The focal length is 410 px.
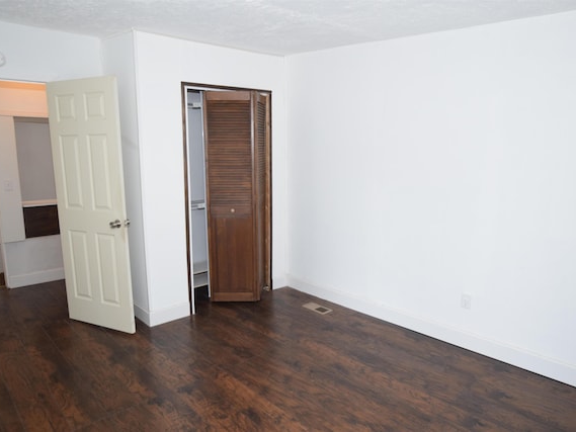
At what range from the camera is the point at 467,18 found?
8.88 feet

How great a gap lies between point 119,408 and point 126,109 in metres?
2.27

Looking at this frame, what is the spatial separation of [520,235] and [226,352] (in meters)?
2.26

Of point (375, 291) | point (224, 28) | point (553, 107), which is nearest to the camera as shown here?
point (553, 107)

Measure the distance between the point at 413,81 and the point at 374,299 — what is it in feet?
6.26

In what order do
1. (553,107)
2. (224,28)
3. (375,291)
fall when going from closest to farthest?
1. (553,107)
2. (224,28)
3. (375,291)

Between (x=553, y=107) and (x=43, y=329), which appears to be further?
(x=43, y=329)

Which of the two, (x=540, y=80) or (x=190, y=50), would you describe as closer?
(x=540, y=80)

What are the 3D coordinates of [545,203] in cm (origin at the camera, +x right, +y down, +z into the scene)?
(167, -8, 270)

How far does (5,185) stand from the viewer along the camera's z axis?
14.7 feet

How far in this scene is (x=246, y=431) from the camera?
2.27 metres

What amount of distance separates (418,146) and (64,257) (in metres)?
3.18

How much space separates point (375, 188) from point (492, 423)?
76.5 inches

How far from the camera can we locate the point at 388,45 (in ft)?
11.1

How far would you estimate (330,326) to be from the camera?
360 cm

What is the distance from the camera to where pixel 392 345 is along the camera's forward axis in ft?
10.6

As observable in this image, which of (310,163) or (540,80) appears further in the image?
(310,163)

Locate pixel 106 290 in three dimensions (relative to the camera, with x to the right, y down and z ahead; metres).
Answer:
(-1.54, 0.64, 3.50)

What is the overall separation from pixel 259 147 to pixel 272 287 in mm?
1532

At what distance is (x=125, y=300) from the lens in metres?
3.42

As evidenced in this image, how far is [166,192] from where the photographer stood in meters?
3.57

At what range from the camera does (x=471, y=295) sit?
3.13 meters

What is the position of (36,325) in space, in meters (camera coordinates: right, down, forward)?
(-2.22, 0.97, 3.64)
